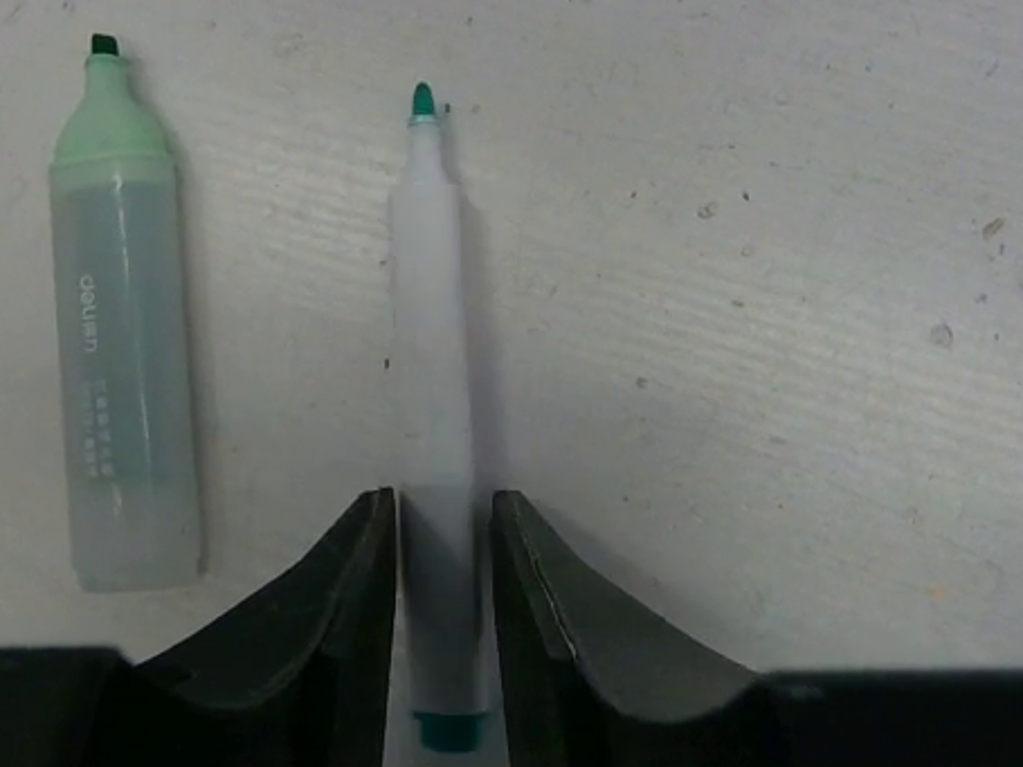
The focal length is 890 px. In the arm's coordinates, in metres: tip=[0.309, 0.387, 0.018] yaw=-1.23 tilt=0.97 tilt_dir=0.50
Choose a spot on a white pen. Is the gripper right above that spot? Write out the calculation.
White pen: pixel (444, 565)
Where the gripper would land: (441, 484)
Gap right in the picture ≈ 0.001 m
Gap up in the picture ≈ -0.013 m
Picture right, in the arm's axes = (cos(yaw), sin(yaw)) = (cos(-1.23), sin(-1.23)) = (0.334, -0.942)
Picture up, in the arm's axes = (-sin(yaw), cos(yaw)) = (0.942, 0.334)
Move = gap right × picture right + gap up × picture up = 0.001 × (0.334, -0.942) + (-0.013) × (0.942, 0.334) = (-0.012, -0.005) m
New position = tip + move = (0.309, 0.387) + (-0.012, -0.005) = (0.297, 0.382) m
Length of the move = √((-0.012)² + (-0.005)²) = 0.013 m
Lined up (within 0.02 m)? 0.013 < 0.02, so yes
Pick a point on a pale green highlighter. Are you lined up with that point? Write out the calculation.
Pale green highlighter: pixel (133, 520)
Where the gripper would land: (441, 484)
Gap right in the picture ≈ -0.055 m
Gap up in the picture ≈ -0.007 m
Picture right, in the arm's axes = (cos(yaw), sin(yaw)) = (cos(-1.23), sin(-1.23)) = (0.334, -0.942)
Picture up, in the arm's axes = (-sin(yaw), cos(yaw)) = (0.942, 0.334)
Move = gap right × picture right + gap up × picture up = -0.055 × (0.334, -0.942) + (-0.007) × (0.942, 0.334) = (-0.025, 0.049) m
New position = tip + move = (0.309, 0.387) + (-0.025, 0.049) = (0.284, 0.436) m
Length of the move = √((-0.025)² + 0.049²) = 0.055 m
Lined up (within 0.02 m)? 0.055 ≥ 0.02, so no
